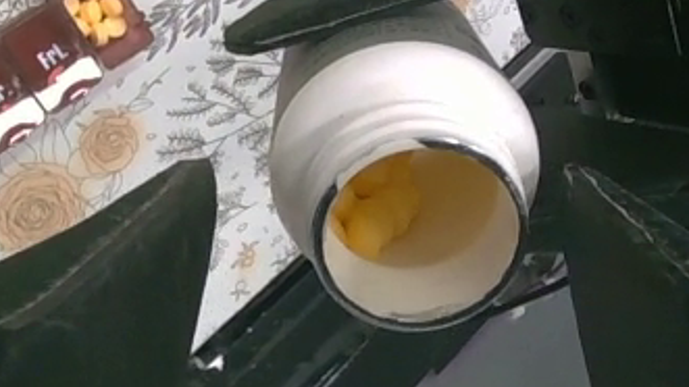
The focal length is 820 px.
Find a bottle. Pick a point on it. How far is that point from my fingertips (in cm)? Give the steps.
Where the fingertips would meet: at (386, 183), depth ≈ 14.9 cm
Bottle: at (402, 138), depth ≈ 12.8 cm
Ahead = object depth - fingertip depth = 12.8 - 14.9 = -2.1 cm
Right of the fingertips ≈ 0.3 cm
Down from the fingertips ≈ -1.0 cm
Straight-line distance = √(ahead² + right² + down²) = √((-2.1)² + 0.3² + (-1.0)²) = 2.3 cm
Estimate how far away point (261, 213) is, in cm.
42.5
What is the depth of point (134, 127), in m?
0.38
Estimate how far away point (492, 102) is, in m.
0.14
